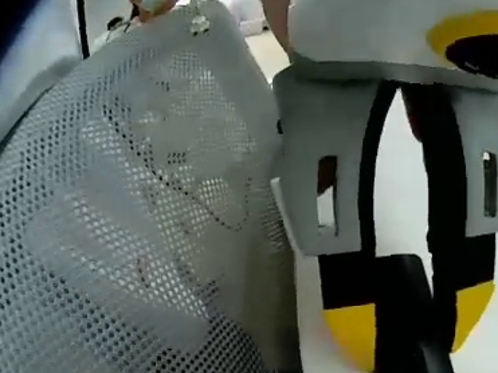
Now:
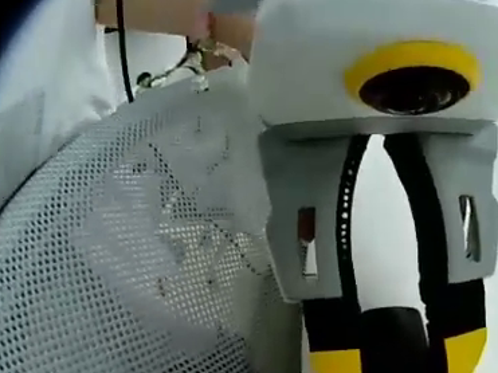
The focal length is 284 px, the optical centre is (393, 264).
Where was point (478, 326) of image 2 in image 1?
[487, 279]
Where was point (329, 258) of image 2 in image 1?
[349, 210]
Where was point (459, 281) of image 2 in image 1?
[474, 234]
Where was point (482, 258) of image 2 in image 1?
[497, 214]
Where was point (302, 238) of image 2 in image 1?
[320, 189]
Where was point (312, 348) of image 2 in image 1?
[325, 305]
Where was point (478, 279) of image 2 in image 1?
[491, 234]
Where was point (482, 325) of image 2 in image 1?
[491, 278]
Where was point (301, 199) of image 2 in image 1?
[322, 147]
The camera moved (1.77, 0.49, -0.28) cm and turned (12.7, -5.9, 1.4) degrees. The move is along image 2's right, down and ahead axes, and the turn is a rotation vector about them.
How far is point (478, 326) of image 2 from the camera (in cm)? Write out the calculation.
In image 1: (487, 279)
Lens distortion: small
With the camera's turn undone = (487, 279) rotated by (-12.7, 5.9, -1.4) degrees = (526, 343)
Disparity in x = 526 - 478 = 48 px
Pixels from centre = 526 - 393 = 133 px
Depth = (focal length * move right - pixels from centre * move ahead) / disparity = (284 * 1.77 - 133 * (-0.28)) / 48 = (502.68 - (-37.24)) / 48 = 539.92 / 48 = 11.2 cm
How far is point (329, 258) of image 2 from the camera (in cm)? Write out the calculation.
In image 1: (349, 210)
Lens distortion: small
With the camera's turn undone = (349, 210) rotated by (-12.7, 5.9, -1.4) degrees = (379, 275)
Disparity in x = 379 - 329 = 50 px
Pixels from centre = 379 - 393 = -14 px
Depth = (focal length * move right - pixels from centre * move ahead) / disparity = (284 * 1.77 - (-14) * (-0.28)) / 50 = (502.68 - 3.92) / 50 = 498.76 / 50 = 10.0 cm
